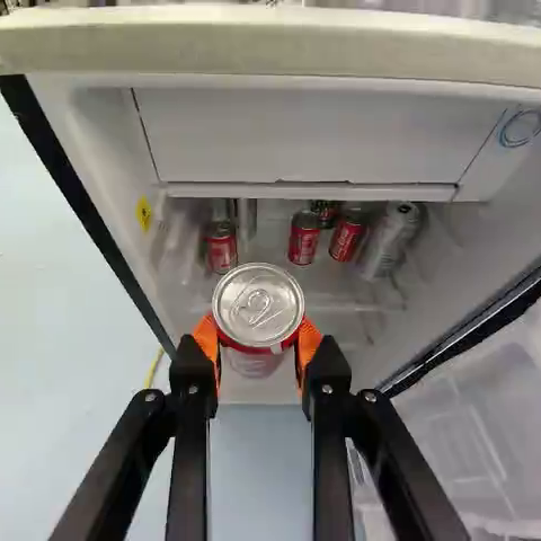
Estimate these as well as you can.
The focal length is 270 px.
The true length of the red can at (304, 224), not its pixel size, is 111mm.
The fridge appears at a camera distance of 230mm.
Seen from the camera, the red can at (304, 224) lies at a depth of 518mm.
Width-wise, the red can at (304, 224) comes in at 58mm.
